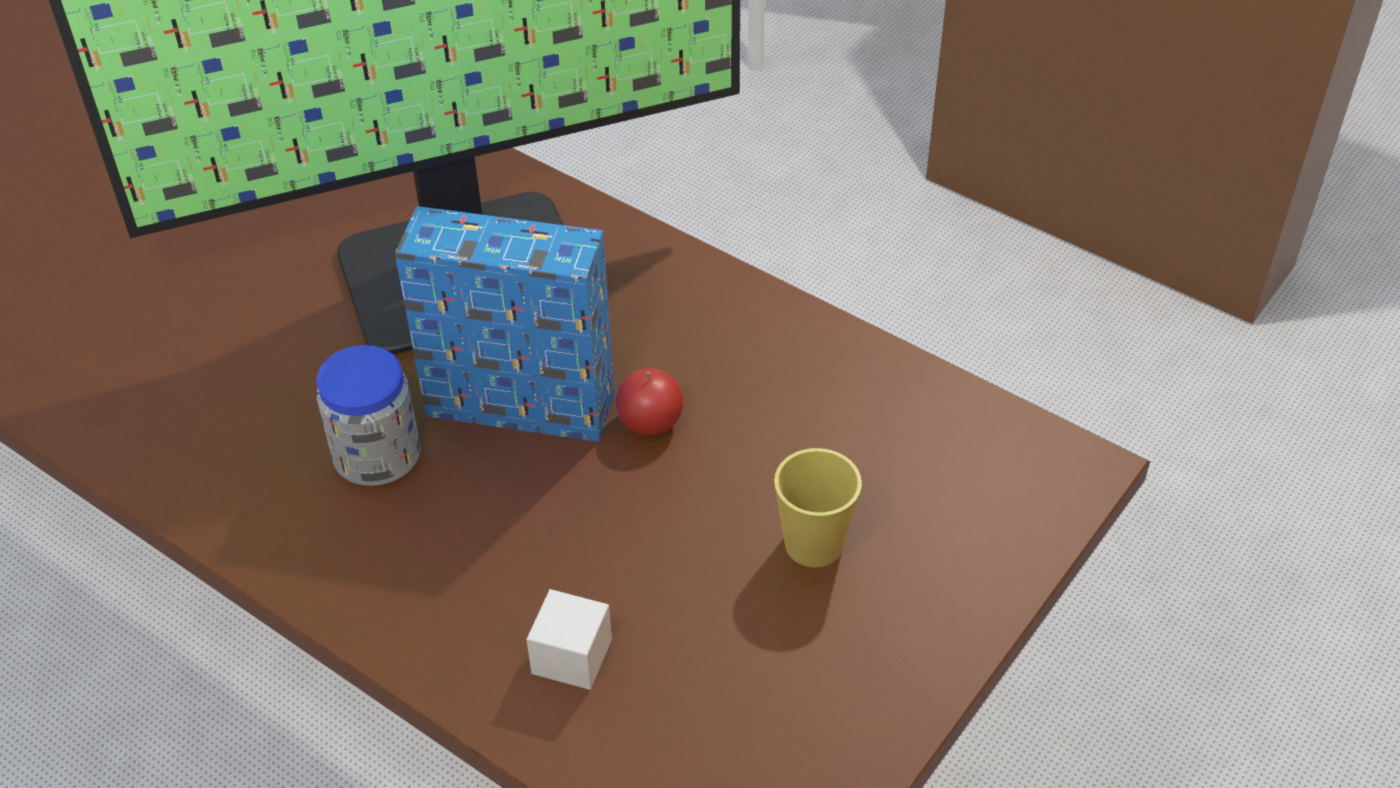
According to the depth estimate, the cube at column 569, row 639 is 134cm from the camera.
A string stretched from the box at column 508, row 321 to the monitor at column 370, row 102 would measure 24cm.
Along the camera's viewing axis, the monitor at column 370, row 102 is 151cm out.
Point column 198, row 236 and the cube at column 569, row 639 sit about 66cm from each other.
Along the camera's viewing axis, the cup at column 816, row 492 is 145cm out.
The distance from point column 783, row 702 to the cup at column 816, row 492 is 19cm.
